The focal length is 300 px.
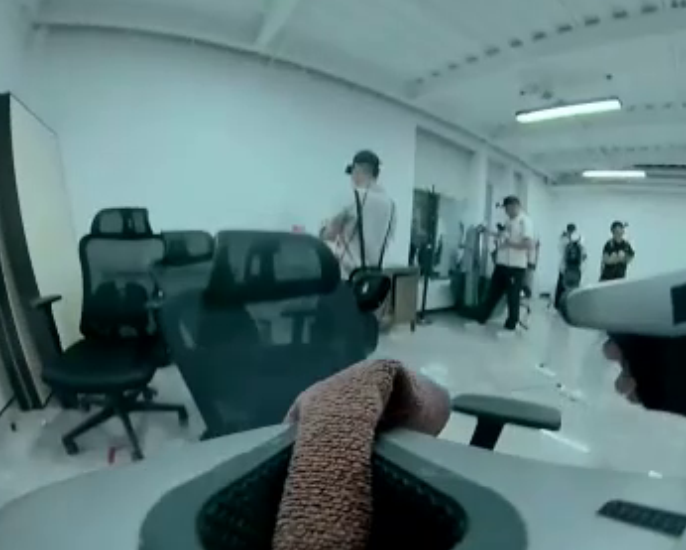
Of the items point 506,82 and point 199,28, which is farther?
point 506,82

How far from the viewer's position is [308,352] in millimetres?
702

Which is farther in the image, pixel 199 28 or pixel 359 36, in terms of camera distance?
pixel 359 36

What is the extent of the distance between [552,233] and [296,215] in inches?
225.77

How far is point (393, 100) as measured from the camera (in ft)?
11.283

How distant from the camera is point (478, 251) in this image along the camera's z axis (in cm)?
442.1

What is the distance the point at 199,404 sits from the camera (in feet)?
1.721

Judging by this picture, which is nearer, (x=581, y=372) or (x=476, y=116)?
(x=581, y=372)

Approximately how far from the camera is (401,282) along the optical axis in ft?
10.644

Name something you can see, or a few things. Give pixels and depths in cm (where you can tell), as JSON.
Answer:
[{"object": "chair", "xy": [264, 328], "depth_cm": 65.6}, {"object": "armrest", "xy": [504, 413], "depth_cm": 56.9}, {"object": "cloth", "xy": [328, 497]}]

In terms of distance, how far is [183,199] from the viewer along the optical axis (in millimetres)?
2352

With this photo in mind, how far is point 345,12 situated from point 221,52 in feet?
3.887

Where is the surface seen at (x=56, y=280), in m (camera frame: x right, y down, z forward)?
(-1.817, 0.033, 1.442)

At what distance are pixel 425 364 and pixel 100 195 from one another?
3.122 m

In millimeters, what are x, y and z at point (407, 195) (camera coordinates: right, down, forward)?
(830, -1016, 3752)

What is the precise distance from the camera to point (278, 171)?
9.130ft

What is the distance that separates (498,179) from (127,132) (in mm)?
5519

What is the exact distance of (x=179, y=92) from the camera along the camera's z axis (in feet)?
7.109
